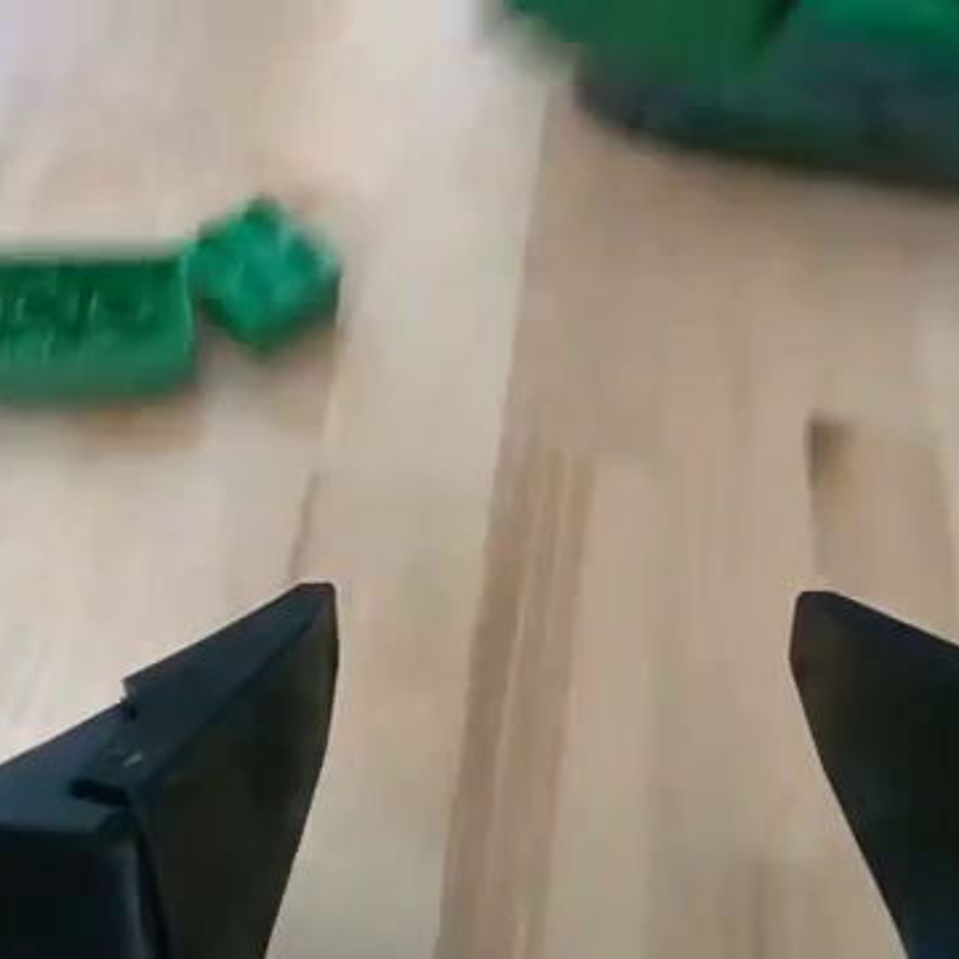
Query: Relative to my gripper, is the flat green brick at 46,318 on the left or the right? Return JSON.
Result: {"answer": "left"}
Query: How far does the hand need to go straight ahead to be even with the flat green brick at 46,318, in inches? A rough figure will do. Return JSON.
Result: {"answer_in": 4}
